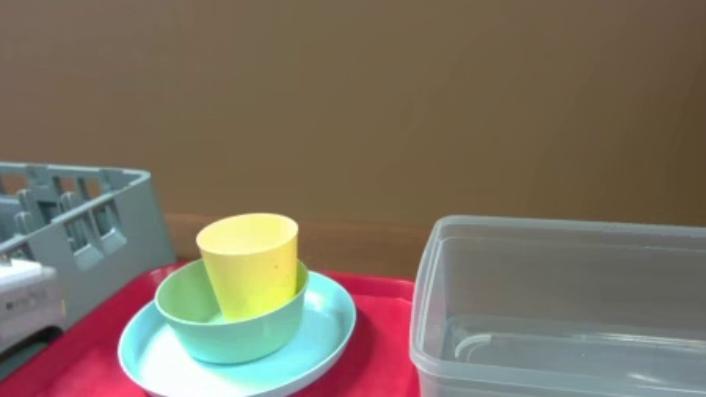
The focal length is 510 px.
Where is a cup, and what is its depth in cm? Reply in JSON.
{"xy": [248, 244], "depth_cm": 39.2}
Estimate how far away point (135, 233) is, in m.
0.482
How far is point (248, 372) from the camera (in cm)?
37.4
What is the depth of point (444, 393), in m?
0.247
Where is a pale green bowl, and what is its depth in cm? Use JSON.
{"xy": [223, 342], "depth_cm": 36.2}
